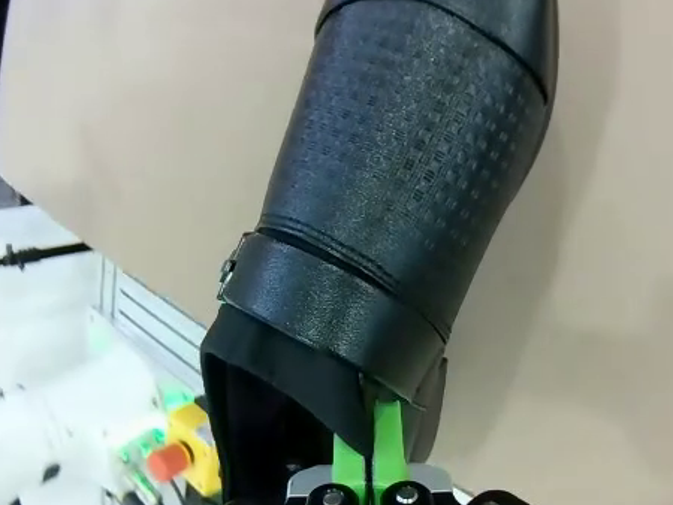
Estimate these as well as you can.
3D dist pixel (x=100, y=223) to pixel (x=495, y=411) (centimetres) = 35
pixel (x=100, y=223) z distance from camera (centimetres) = 44
relative depth pixel (x=495, y=411) wrt pixel (x=371, y=78) (centimetres) = 12
farther from viewpoint pixel (x=331, y=241) vs pixel (x=93, y=142) = pixel (x=93, y=142)
farther one between pixel (x=219, y=12) and pixel (x=564, y=389) = pixel (x=219, y=12)
